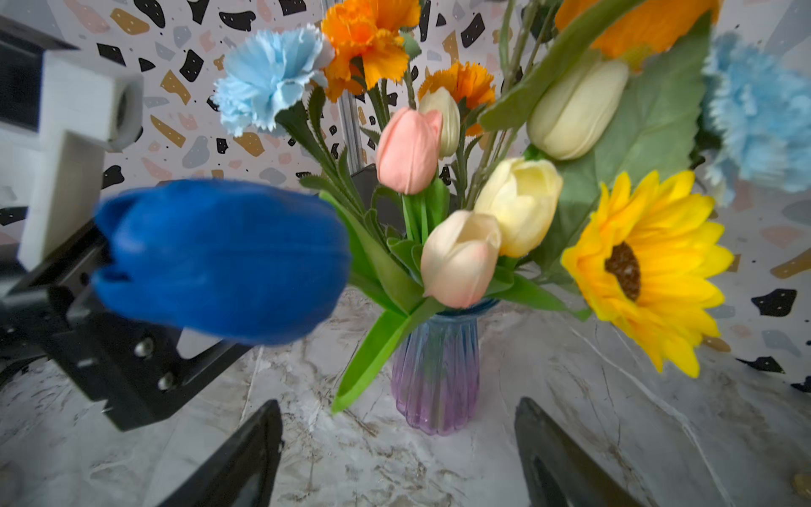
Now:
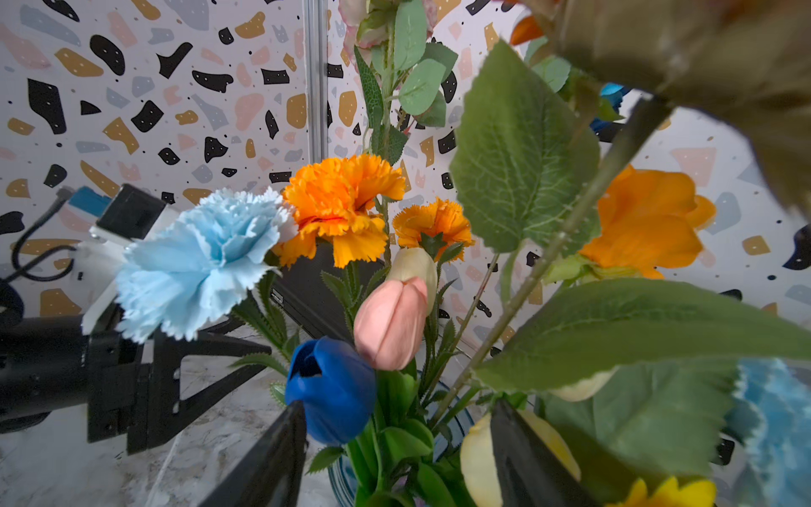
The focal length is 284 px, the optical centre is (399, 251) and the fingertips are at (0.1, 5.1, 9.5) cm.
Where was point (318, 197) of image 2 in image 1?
[346, 16]
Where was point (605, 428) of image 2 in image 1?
[605, 174]
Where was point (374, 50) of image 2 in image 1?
out of view
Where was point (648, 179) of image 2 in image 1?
out of view
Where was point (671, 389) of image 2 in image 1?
[657, 108]
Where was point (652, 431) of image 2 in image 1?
[644, 154]
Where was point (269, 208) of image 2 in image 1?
[310, 33]
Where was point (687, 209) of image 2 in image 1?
out of view
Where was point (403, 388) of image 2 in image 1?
[435, 200]
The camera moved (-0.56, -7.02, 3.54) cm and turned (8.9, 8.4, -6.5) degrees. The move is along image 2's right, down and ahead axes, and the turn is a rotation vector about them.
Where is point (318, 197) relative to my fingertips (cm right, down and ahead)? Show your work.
Match in image 1: (346, 16)
Lens distortion: small, but non-square pixels can throw off triangulation
Estimated depth: about 12.1 cm
Right of the camera = (x - centre x) * depth / focal length = (318 - 399) * 12.1 / 284 = -3.5 cm
Down from the camera = (y - centre y) * depth / focal length = (197 - 251) * 12.1 / 284 = -2.3 cm
Offset = (right, down, depth) - fingertips = (-3.5, -2.3, 12.1) - (0.1, 5.1, 9.5) = (-3.6, -7.4, 2.6) cm
Between the fingers? no
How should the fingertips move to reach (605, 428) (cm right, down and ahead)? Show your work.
Match in image 1: (605, 174)
Lens distortion: small, but non-square pixels can throw off triangulation
Estimated depth: about 11.5 cm
Right of the camera: about 8.3 cm
Down from the camera: about 6.7 cm
Offset = (right, down, depth) - fingertips = (8.3, 6.7, 11.5) - (0.1, 5.1, 9.5) = (8.2, 1.6, 2.0) cm
Between the fingers? no
